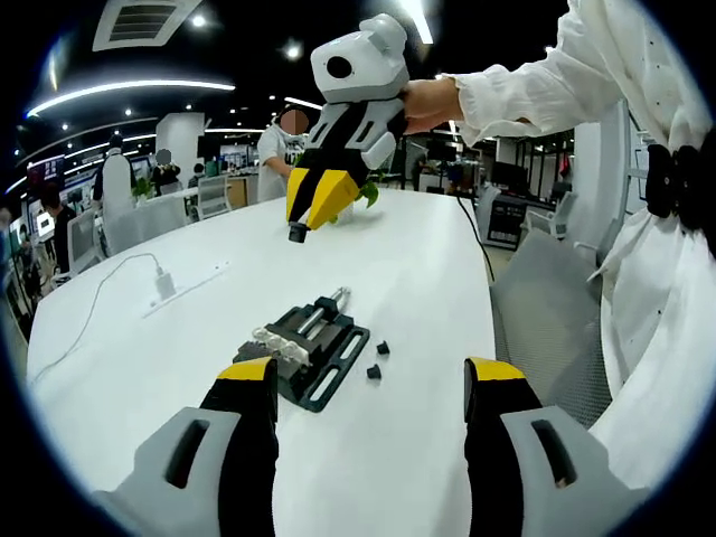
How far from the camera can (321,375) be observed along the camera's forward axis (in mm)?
253

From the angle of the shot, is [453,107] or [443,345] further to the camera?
[443,345]

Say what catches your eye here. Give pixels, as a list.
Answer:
- air vent (139,19)
- light strip (123,84)

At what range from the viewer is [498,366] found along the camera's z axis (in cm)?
8.8

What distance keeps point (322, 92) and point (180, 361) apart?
0.38m

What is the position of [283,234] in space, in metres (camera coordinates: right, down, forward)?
(-0.283, -0.088, 0.760)

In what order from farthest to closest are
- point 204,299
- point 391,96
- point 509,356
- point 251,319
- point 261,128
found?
1. point 261,128
2. point 204,299
3. point 251,319
4. point 509,356
5. point 391,96

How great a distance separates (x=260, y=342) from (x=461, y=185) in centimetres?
464.0

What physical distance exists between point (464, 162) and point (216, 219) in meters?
4.53

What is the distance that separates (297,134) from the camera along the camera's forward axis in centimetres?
165.2

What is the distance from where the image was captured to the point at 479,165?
13.941 ft

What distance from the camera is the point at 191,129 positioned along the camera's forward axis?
3.82m

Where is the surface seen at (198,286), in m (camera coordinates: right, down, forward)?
(-0.367, 0.057, 0.416)

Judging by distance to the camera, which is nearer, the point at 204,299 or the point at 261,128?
the point at 204,299

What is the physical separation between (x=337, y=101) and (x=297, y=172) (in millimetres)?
84

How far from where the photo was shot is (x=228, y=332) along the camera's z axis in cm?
30.7

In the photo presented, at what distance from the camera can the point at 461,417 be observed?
200 millimetres

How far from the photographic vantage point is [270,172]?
5.207ft
